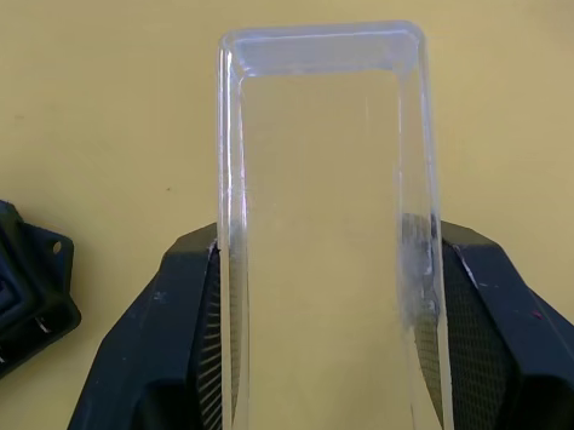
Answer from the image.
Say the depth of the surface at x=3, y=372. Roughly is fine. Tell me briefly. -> Around 5 in.
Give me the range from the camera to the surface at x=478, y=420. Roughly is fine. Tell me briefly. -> 3 in.
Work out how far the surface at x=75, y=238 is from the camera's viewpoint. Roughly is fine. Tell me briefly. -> It's about 6 in away.
